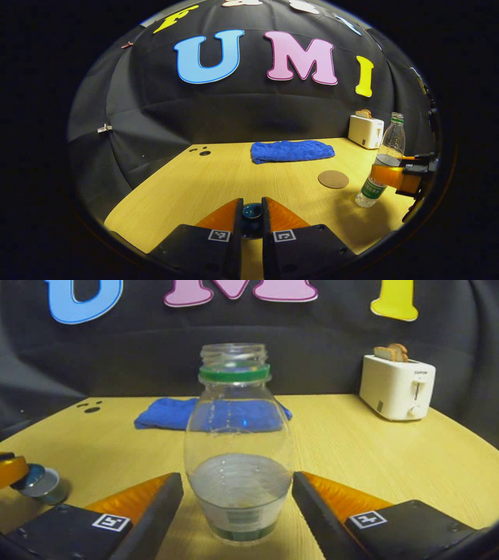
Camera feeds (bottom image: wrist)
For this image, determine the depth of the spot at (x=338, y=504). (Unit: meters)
0.100 m
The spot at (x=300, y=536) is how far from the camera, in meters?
0.199 m
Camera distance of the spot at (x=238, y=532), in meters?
0.153 m
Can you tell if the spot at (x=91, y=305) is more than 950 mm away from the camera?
No
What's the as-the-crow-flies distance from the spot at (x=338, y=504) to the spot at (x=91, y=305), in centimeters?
75.4 cm
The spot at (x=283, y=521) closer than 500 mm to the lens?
Yes
